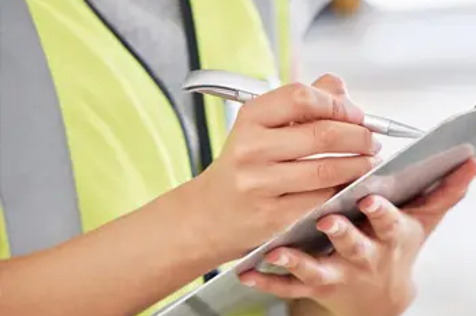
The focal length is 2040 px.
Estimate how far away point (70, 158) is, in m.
1.07
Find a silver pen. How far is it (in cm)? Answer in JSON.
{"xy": [258, 86], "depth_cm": 102.7}
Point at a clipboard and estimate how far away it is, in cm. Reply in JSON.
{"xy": [389, 183], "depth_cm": 102.4}
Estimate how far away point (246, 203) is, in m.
0.99
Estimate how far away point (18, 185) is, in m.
1.06
